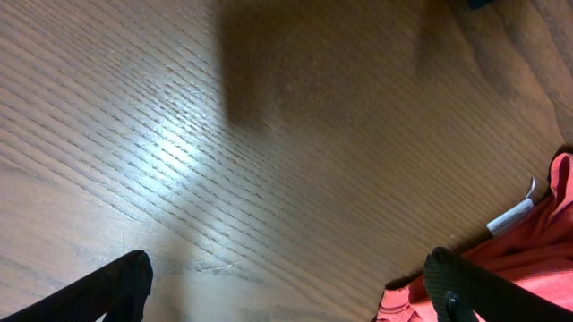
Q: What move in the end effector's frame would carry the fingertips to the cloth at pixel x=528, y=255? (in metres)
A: Move the gripper 0.164 m right, 0.072 m down and 0.078 m forward.
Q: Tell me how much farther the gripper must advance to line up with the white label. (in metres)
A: Looks like 0.088 m.
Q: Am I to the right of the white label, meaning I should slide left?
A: No
